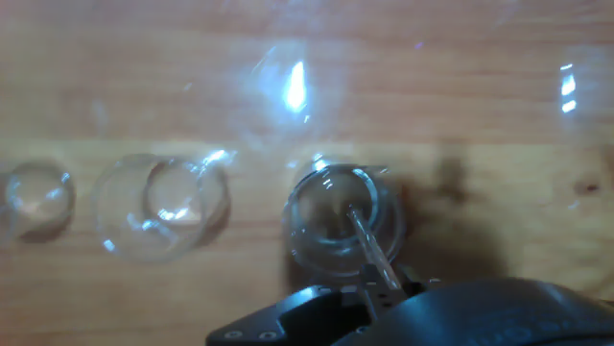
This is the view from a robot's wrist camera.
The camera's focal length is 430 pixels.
**Question:** Depth to the spot at pixel (173, 67), please. Use a full sentence.
**Answer:** The spot at pixel (173, 67) appears at a camera distance of 40.5cm.

**Question:** How far does the spot at pixel (140, 59) lie from the point of view of this shot? Use a full sentence.
**Answer:** The image puts the spot at pixel (140, 59) at a depth of 40.8cm.

**Question:** Measure how much further back the spot at pixel (96, 109) is relative to the spot at pixel (522, 20). Use a full sentence.
**Answer:** The extra depth of the spot at pixel (96, 109) over the spot at pixel (522, 20) is 6.5cm.

